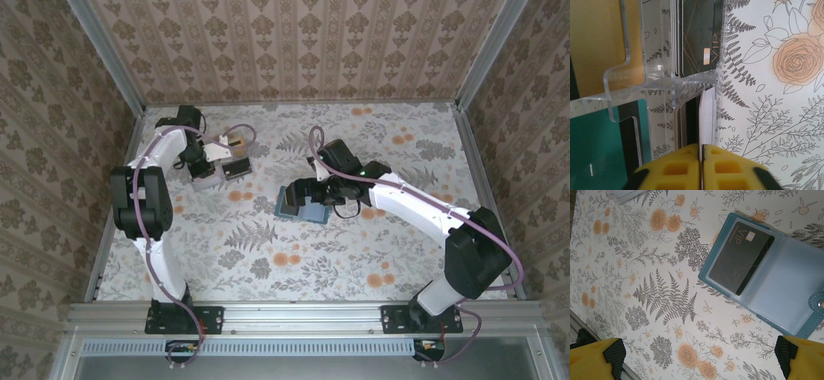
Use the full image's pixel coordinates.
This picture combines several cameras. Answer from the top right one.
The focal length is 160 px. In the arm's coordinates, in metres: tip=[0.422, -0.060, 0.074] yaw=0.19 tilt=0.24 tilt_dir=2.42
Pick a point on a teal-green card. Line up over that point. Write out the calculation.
Teal-green card: at (594, 150)
Where the gripper would land: (707, 122)
Offset right in the picture: about -0.050 m
Offset up in the picture: about 0.013 m (measured parallel to the ground, though from here the point appears below the landing spot)
Picture right, in the arm's axes = (cos(yaw), sin(yaw)) = (cos(0.19), sin(0.19)) = (0.982, 0.189)
Picture up, in the arm's axes = (-sin(yaw), cos(yaw)) = (-0.189, 0.982)
Move = offset right * picture right + offset up * picture up = -0.050 * (0.982, 0.189) + 0.013 * (-0.189, 0.982) = (-0.052, 0.003) m
Target = tip + move = (0.422, -0.060) + (-0.052, 0.003) = (0.370, -0.057) m
Length of the move = sqrt((-0.052)^2 + 0.003^2) = 0.052 m
Already lined up (within 0.02 m)? 0.052 >= 0.02, so no
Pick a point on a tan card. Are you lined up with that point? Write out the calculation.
Tan card: at (594, 39)
Where the gripper would land: (707, 122)
Offset right in the picture: about -0.043 m
Offset up in the picture: about 0.064 m
Picture right, in the arm's axes = (cos(yaw), sin(yaw)) = (cos(0.19), sin(0.19)) = (0.982, 0.189)
Picture up, in the arm's axes = (-sin(yaw), cos(yaw)) = (-0.189, 0.982)
Move = offset right * picture right + offset up * picture up = -0.043 * (0.982, 0.189) + 0.064 * (-0.189, 0.982) = (-0.054, 0.055) m
Target = tip + move = (0.422, -0.060) + (-0.054, 0.055) = (0.368, -0.005) m
Length of the move = sqrt((-0.054)^2 + 0.055^2) = 0.077 m
Lined up (within 0.02 m)? 0.077 >= 0.02, so no
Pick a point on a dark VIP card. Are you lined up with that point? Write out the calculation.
Dark VIP card: at (701, 39)
Where the gripper would land: (707, 122)
Offset right in the picture: about -0.001 m
Offset up in the picture: about 0.065 m
Picture right, in the arm's axes = (cos(yaw), sin(yaw)) = (cos(0.19), sin(0.19)) = (0.982, 0.189)
Picture up, in the arm's axes = (-sin(yaw), cos(yaw)) = (-0.189, 0.982)
Move = offset right * picture right + offset up * picture up = -0.001 * (0.982, 0.189) + 0.065 * (-0.189, 0.982) = (-0.013, 0.064) m
Target = tip + move = (0.422, -0.060) + (-0.013, 0.064) = (0.409, 0.004) m
Length of the move = sqrt((-0.013)^2 + 0.064^2) = 0.065 m
Lined up (within 0.02 m)? 0.065 >= 0.02, so no
